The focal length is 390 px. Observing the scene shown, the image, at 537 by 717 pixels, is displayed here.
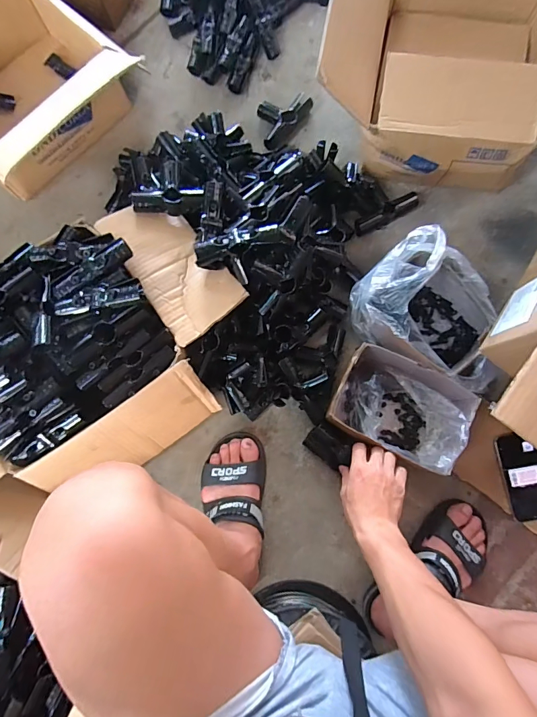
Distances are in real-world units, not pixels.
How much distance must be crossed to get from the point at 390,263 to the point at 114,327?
0.454 m

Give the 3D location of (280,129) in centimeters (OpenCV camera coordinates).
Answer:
(2.6, -47.7, 81.6)

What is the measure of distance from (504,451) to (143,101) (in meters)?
1.013

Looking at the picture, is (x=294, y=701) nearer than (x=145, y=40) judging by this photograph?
Yes

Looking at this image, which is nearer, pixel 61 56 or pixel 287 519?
pixel 287 519

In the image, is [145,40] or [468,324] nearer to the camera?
[468,324]

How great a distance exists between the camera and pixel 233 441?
2.252 feet

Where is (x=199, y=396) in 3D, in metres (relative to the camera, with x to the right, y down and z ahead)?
(-0.116, 0.064, 0.656)

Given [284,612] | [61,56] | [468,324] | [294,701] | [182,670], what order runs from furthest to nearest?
[61,56], [468,324], [284,612], [294,701], [182,670]

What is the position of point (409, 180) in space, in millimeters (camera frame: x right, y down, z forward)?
(280, -354, 777)

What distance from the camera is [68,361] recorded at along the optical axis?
589 mm

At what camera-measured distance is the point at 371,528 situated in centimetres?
52.2

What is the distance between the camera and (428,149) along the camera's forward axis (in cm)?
70.9

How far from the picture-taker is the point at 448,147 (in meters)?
0.705

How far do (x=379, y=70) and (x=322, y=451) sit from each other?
2.298 feet

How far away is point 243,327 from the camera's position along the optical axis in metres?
0.692

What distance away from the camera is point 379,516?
1.759ft

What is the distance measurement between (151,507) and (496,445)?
63.3 cm

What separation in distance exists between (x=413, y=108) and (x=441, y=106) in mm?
48

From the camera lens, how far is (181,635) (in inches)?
12.05

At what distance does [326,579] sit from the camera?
2.203 feet

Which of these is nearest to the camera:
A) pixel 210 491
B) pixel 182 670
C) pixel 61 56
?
pixel 182 670

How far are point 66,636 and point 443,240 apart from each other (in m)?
0.684
